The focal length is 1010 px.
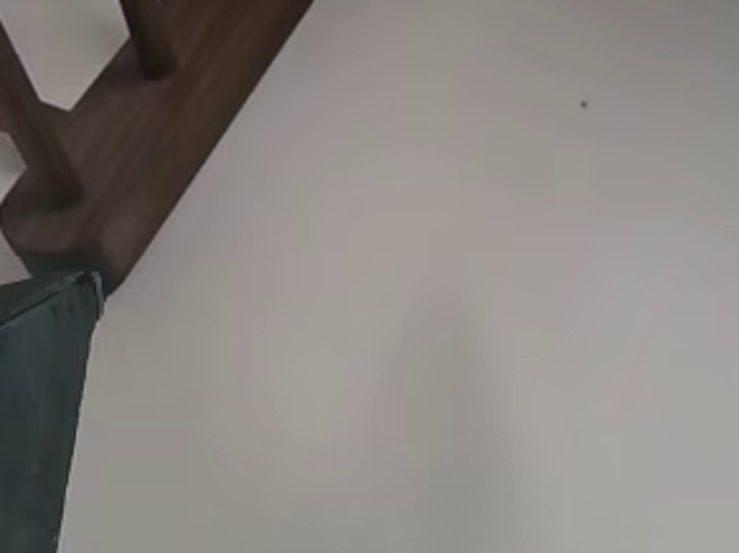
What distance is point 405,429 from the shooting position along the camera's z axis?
0.584 ft

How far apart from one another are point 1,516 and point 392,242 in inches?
5.20

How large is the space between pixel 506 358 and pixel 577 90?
0.228ft

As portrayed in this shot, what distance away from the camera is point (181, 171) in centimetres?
20.6

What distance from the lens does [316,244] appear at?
202 mm

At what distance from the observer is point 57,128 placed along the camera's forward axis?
0.200 metres

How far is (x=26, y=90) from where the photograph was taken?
0.171 m

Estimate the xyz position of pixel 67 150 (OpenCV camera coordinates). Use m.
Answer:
(-0.060, -0.025, 0.197)

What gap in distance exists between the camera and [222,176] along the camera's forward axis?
0.700 feet

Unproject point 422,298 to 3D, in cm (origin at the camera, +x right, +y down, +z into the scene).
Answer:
(1.0, 0.4, 19.3)

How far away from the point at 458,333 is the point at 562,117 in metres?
0.059

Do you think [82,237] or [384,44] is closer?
[82,237]

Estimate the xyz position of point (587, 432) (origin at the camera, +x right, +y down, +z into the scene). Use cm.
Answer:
(3.8, 2.7, 17.6)

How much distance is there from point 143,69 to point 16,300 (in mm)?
128

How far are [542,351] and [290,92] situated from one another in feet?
0.277

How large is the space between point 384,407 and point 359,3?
0.350 ft

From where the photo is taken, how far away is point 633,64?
0.223m

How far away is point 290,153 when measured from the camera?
21.5 centimetres

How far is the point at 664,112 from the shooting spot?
0.215m
